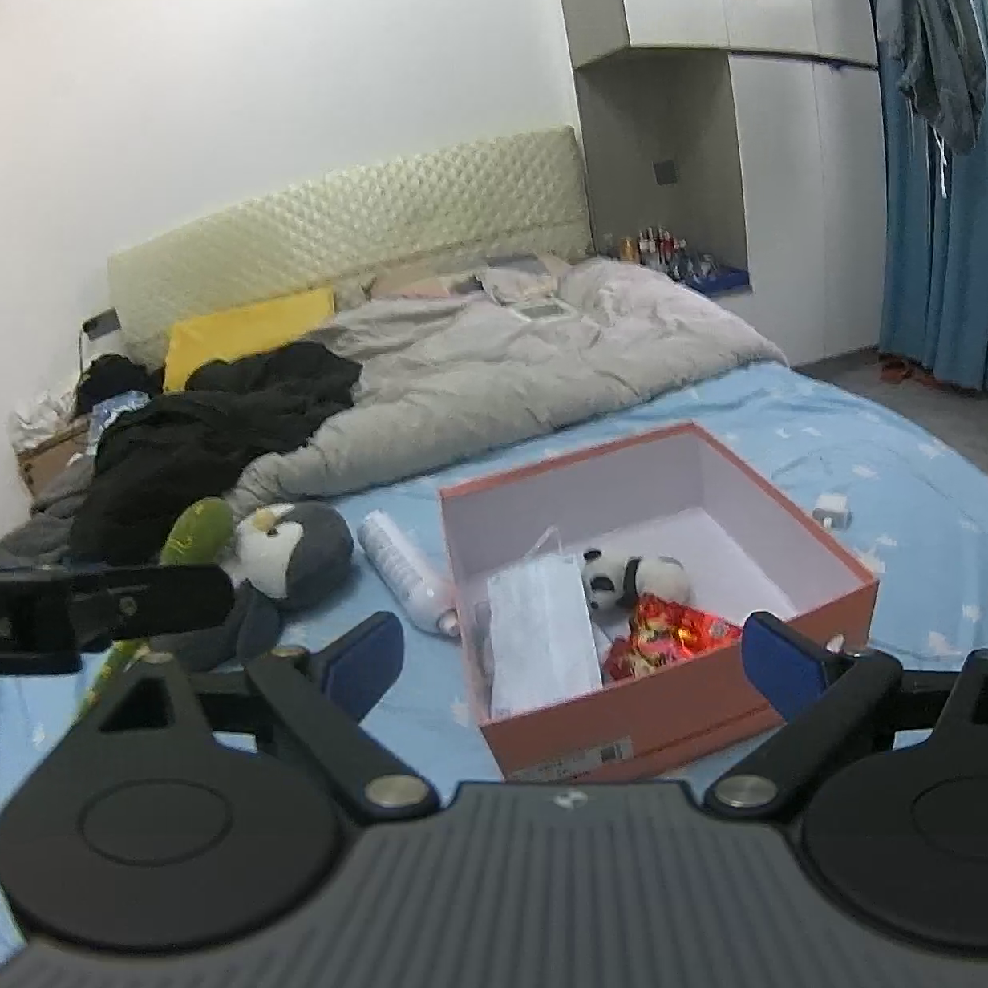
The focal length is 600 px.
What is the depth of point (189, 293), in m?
1.754
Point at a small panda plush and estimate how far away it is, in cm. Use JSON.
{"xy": [623, 579], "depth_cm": 57.5}
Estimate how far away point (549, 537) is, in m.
0.702
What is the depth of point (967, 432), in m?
1.811
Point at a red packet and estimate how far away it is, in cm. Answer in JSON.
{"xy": [677, 627], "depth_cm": 51.9}
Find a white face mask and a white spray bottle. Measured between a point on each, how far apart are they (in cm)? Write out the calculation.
White face mask: pixel (544, 630), depth: about 50.9 cm
White spray bottle: pixel (404, 576), depth: about 62.9 cm
Difference in the image plane: about 16.1 cm
Depth difference = 62.9 - 50.9 = 12.0 cm
Total distance = sqrt(difference in the image plane^2 + depth difference^2) = sqrt(16.1^2 + 12.0^2) = 20.1 cm
